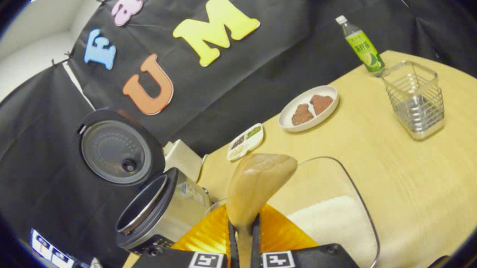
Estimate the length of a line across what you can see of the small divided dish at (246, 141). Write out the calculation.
Actual span ≈ 17.7 cm
Opposite edges: (226, 156), (264, 130)
Span in pixels = √((264 − 226)² + (156 − 130)²) = 46 px
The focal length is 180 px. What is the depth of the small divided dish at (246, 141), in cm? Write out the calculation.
Distance = focal length × actual span / span in pixels = 180 × 17.7 / 46 = 69.3 cm
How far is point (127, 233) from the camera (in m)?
0.248
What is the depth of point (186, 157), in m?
0.710
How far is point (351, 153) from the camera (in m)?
0.292
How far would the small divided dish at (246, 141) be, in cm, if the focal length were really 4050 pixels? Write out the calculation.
Distance = focal length × actual span / span in pixels = 4050 × 17.7 / 46 = 1558.4 cm
